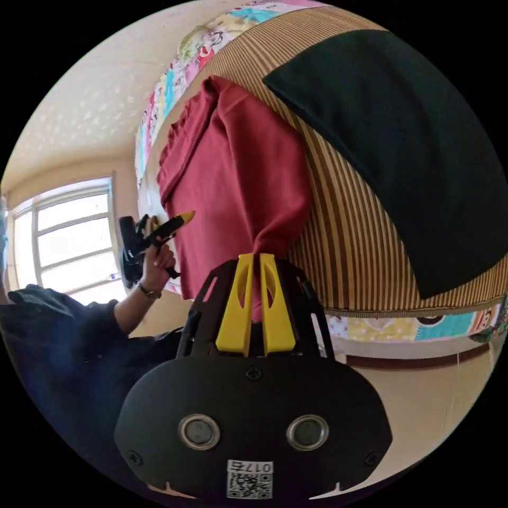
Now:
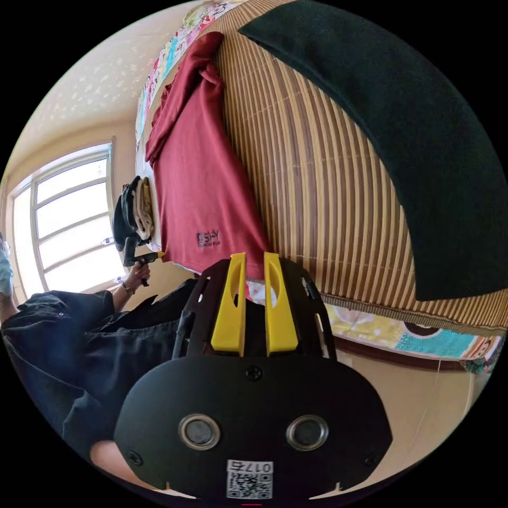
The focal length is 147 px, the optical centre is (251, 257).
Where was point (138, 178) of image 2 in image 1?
[147, 216]
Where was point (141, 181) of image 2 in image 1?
[150, 220]
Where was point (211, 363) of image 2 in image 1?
on the gripper
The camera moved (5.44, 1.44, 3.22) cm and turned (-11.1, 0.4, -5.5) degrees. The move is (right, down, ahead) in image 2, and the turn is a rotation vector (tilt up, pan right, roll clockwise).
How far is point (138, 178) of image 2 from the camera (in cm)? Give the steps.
Same point in image 1: (147, 216)
Lens distortion: too large to triangulate
Depth ~ 56.5 cm
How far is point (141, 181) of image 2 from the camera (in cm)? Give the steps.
Same point in image 1: (150, 220)
Lens distortion: too large to triangulate
Depth ~ 56.0 cm
